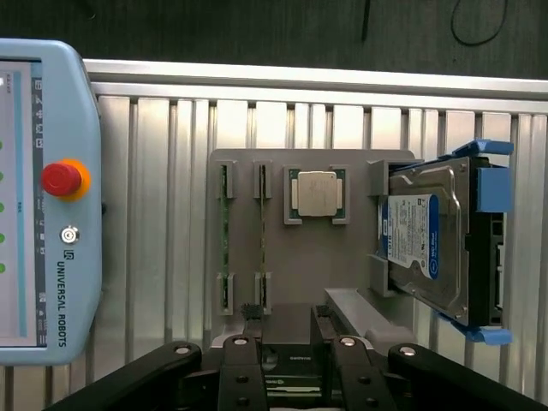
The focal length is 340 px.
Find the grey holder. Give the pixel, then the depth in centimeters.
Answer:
[274, 162], 33.8 centimeters

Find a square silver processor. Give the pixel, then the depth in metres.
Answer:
(315, 193), 0.326 metres

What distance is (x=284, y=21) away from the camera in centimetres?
118.3

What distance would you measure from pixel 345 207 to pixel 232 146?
0.129m

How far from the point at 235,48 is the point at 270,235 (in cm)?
102.8

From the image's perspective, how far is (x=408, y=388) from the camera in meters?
0.095

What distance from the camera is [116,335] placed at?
1.121 feet

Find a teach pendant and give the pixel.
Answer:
[44, 205]

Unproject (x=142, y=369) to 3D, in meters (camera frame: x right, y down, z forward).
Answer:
(-0.035, 0.042, 0.088)

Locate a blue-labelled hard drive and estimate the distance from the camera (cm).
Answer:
(426, 236), 24.1 cm

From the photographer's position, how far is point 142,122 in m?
0.340

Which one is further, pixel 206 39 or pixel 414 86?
pixel 206 39

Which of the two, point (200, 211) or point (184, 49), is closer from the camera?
point (200, 211)

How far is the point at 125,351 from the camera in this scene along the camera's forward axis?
34.2cm

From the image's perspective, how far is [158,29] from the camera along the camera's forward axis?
45.62 inches

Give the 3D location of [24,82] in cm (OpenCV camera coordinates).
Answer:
(-22.2, -11.3, 29.7)

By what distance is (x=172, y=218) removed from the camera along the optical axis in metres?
0.344

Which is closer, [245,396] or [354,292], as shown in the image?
[245,396]

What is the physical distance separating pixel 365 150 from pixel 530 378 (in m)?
0.307

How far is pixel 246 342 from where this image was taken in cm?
10.7

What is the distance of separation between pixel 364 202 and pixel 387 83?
0.127 meters
